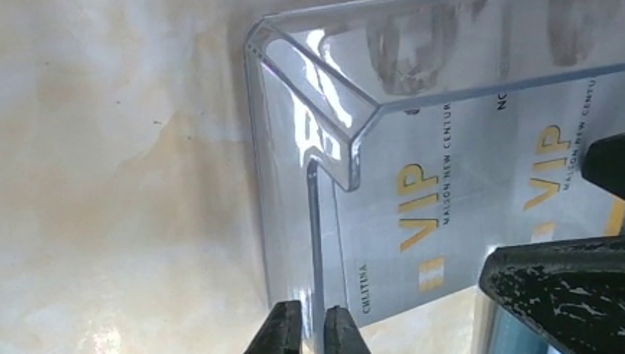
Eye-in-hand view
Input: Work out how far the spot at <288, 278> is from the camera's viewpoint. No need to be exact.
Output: 18 cm
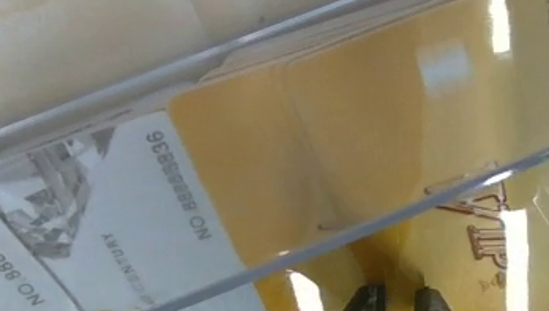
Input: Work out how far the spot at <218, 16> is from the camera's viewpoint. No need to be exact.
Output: 12 cm
